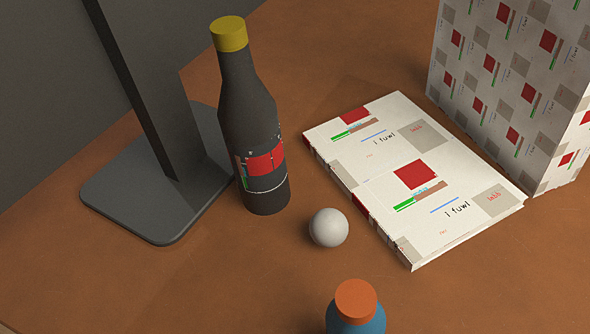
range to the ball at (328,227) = 0.449 meters
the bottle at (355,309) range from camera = 0.307 meters
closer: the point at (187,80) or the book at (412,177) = The book at (412,177)
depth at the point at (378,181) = 0.512 meters
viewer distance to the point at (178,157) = 0.533 meters
